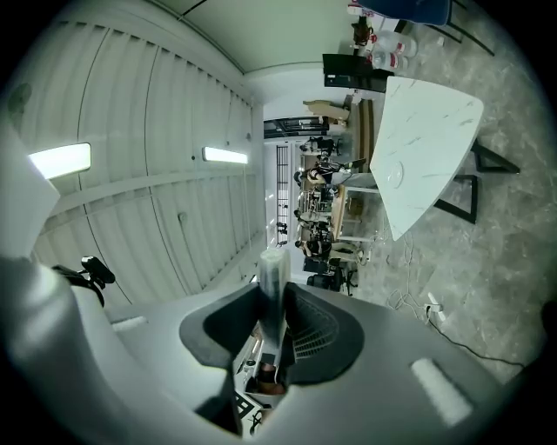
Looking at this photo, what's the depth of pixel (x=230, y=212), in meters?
2.877
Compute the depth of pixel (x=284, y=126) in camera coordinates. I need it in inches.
232.2
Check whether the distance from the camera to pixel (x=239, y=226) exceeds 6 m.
no
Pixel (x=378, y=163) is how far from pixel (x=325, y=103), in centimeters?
349.8
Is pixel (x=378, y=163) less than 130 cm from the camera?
yes
